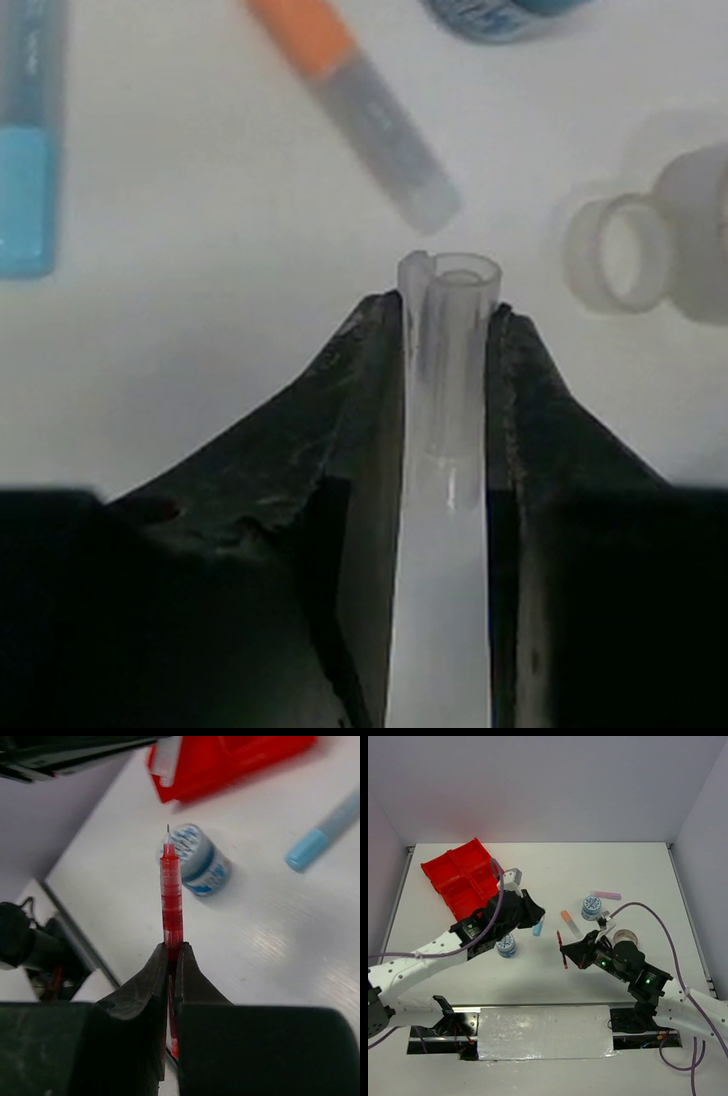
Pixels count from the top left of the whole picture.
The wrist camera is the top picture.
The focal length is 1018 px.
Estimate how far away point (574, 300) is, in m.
0.43
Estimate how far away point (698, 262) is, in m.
0.44
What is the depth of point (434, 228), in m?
0.40
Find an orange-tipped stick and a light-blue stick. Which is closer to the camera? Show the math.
Orange-tipped stick: pixel (347, 81), depth ~ 37.0 cm
Light-blue stick: pixel (11, 119), depth ~ 30.7 cm
Depths: 30.7 < 37.0
Closer: light-blue stick
